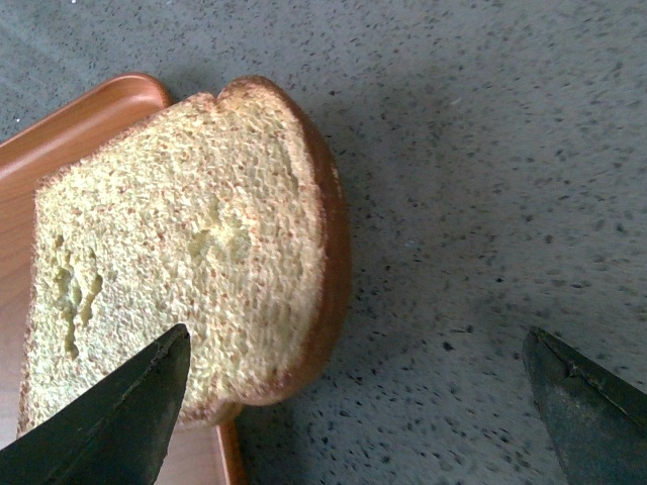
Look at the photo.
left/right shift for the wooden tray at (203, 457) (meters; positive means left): 0.05
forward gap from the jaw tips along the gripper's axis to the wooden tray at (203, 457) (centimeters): 1
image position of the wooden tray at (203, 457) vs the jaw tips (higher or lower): lower
